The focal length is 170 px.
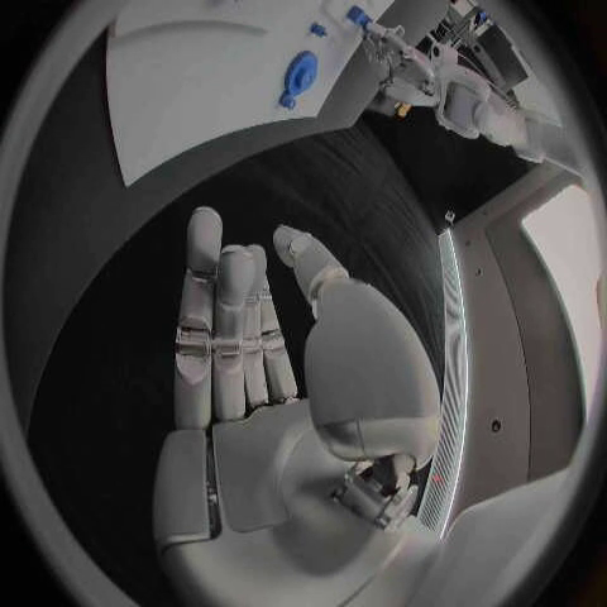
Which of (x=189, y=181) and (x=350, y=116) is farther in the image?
(x=350, y=116)

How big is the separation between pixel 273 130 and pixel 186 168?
176mm

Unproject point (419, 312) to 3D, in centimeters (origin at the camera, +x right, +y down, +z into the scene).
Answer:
(99.4, 6.9, 120.6)

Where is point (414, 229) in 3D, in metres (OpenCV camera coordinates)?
(1.262, -0.641, 1.557)

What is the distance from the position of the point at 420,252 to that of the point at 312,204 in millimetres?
1363

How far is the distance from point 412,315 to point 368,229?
2.060 feet

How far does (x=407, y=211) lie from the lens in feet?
5.191

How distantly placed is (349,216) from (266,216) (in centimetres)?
56.7

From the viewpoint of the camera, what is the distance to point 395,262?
1167 mm

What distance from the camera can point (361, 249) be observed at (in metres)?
0.984

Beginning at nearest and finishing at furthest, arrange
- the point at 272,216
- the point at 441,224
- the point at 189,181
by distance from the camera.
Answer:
the point at 189,181 < the point at 272,216 < the point at 441,224

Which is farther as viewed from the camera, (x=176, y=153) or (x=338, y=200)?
(x=338, y=200)

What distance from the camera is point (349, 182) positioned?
1.110 metres

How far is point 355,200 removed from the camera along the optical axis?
1.090 m

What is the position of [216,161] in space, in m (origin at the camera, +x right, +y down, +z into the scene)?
(-0.120, -0.166, 0.202)

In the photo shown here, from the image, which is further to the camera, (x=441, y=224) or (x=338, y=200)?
(x=441, y=224)

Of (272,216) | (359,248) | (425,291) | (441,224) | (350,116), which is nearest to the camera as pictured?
(350,116)

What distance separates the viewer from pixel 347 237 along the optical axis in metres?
0.948

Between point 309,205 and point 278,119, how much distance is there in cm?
65.7

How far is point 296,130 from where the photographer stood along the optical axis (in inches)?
12.25

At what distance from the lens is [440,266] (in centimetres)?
183.9

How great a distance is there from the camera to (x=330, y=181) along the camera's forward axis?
1001 mm

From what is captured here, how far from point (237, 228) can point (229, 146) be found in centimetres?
45.3
